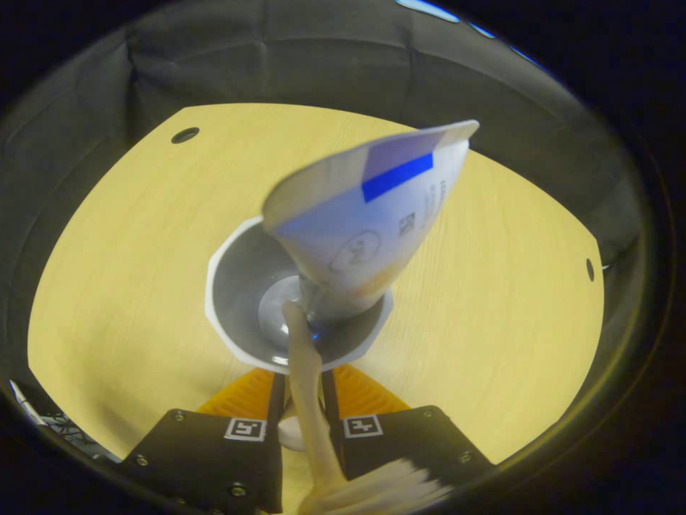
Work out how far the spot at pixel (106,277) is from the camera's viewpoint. Around 15.4 cm
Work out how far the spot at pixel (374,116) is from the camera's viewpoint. Around 37.2 cm
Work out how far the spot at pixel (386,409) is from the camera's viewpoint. Around 7.5 cm
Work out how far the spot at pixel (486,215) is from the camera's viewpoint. Around 26.0 cm
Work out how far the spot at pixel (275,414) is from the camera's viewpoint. Around 6.9 cm
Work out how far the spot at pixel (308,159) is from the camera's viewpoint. Around 26.2 cm
